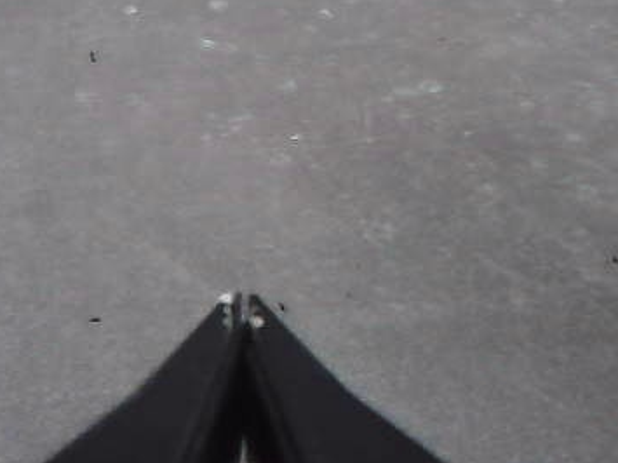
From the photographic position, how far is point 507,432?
27.6 cm

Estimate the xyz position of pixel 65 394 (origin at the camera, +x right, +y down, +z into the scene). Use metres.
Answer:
(-0.084, 0.056, 0.273)

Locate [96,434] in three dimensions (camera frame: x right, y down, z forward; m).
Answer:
(-0.023, 0.022, 0.087)

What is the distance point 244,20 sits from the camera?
21.92 inches

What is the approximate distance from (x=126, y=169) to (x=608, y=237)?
0.744 feet

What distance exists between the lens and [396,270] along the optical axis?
338 millimetres

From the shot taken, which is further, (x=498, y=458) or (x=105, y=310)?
(x=105, y=310)

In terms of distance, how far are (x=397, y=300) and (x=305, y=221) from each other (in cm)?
6.1

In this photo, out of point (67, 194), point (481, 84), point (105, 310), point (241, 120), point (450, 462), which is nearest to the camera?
point (450, 462)

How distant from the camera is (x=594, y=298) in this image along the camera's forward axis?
333 millimetres

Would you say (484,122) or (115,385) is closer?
(115,385)

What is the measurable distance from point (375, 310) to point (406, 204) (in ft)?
0.25

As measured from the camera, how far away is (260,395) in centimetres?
10.1

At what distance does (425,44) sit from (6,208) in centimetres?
30.6

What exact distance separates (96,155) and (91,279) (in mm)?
98

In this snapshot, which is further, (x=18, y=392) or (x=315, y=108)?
(x=315, y=108)

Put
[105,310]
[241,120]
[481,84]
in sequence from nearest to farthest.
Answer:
1. [105,310]
2. [241,120]
3. [481,84]

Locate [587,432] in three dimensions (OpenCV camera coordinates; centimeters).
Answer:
(9.1, 6.6, 27.8)

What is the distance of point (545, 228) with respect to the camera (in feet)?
1.21

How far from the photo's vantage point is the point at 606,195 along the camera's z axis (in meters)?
0.39

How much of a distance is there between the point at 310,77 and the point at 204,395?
1.336 feet

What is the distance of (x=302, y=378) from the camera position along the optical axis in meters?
0.10

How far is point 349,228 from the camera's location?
0.36 m
